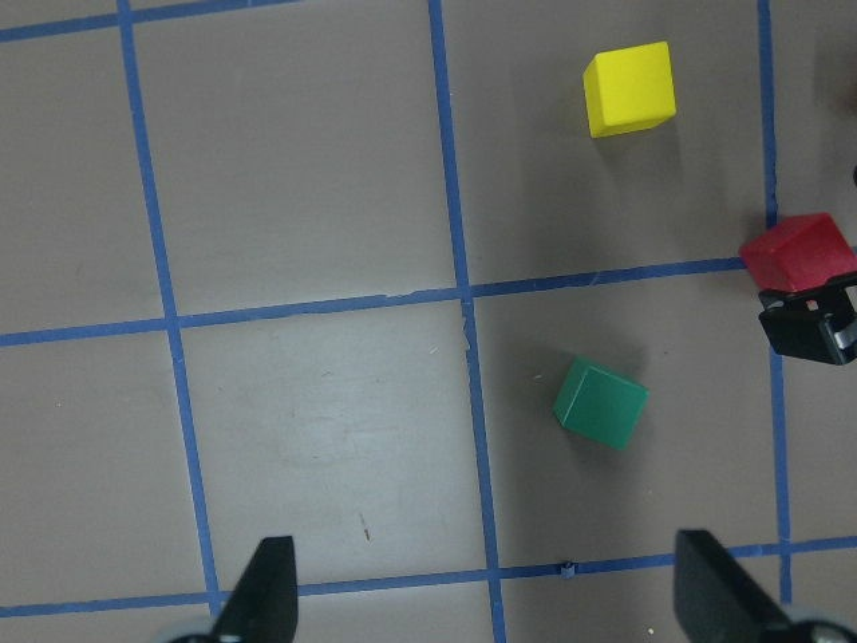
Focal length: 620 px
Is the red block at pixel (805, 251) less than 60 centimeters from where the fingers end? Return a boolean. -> true
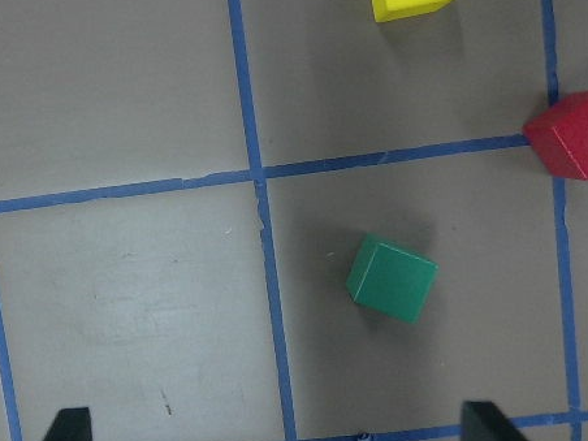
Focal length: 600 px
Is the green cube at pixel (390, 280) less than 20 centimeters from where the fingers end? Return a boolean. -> false
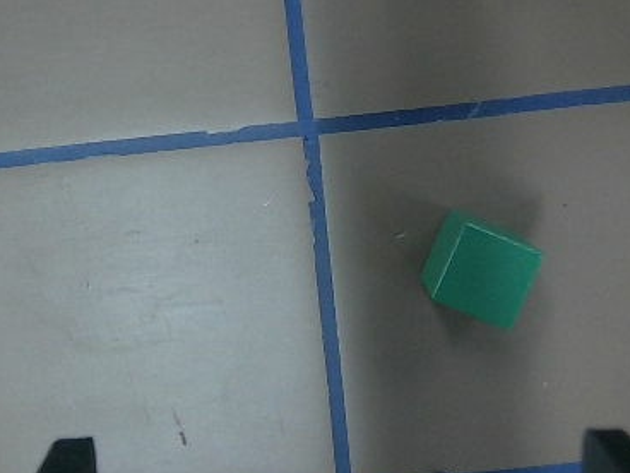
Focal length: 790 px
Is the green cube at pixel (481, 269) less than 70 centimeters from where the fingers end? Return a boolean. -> true
